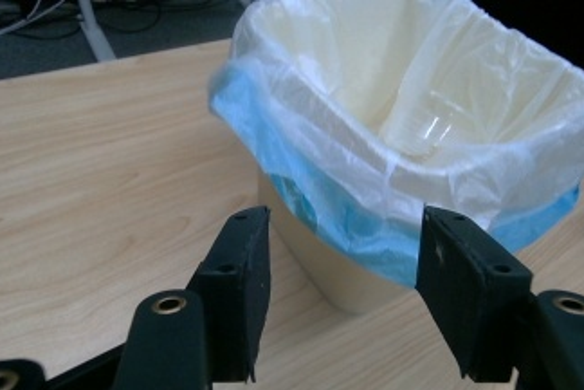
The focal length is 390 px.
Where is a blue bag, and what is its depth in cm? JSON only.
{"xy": [375, 239], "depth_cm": 15.9}
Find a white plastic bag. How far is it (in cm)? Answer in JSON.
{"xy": [429, 109], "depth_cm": 30.5}
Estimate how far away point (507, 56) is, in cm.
24.5
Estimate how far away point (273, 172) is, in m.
0.160
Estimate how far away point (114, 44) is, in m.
1.604
